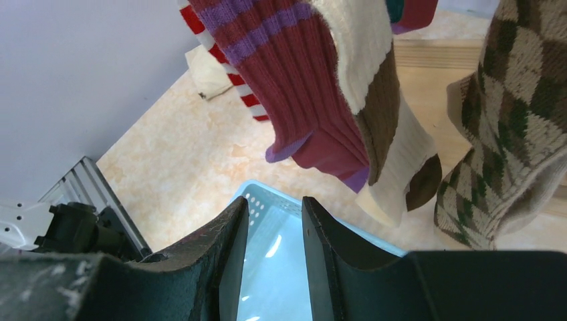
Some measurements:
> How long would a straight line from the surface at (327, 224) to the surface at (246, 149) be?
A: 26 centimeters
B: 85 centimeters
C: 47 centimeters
C
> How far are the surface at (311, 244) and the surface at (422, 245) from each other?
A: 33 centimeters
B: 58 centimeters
A
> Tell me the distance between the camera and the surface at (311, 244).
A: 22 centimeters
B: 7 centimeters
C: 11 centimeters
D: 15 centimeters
C
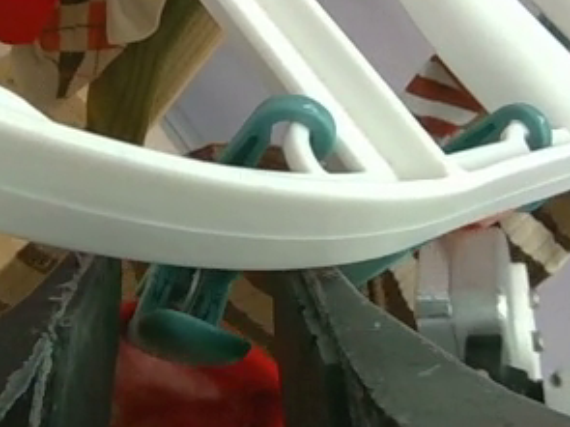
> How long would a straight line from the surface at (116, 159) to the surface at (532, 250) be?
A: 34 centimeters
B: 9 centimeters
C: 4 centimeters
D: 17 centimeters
D
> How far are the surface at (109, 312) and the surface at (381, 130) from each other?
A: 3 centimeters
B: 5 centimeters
B
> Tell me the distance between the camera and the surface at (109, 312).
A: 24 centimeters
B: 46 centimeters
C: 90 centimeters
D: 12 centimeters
D
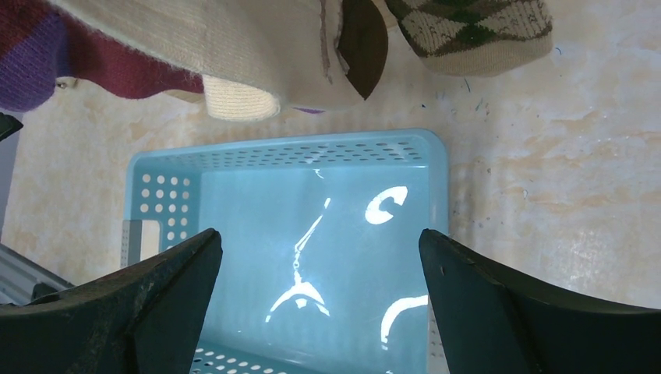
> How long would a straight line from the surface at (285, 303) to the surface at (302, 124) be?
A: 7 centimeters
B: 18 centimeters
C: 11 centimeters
B
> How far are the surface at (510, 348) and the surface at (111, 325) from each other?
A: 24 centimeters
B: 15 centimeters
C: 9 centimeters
C
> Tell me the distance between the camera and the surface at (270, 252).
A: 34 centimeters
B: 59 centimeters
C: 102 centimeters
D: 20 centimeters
A
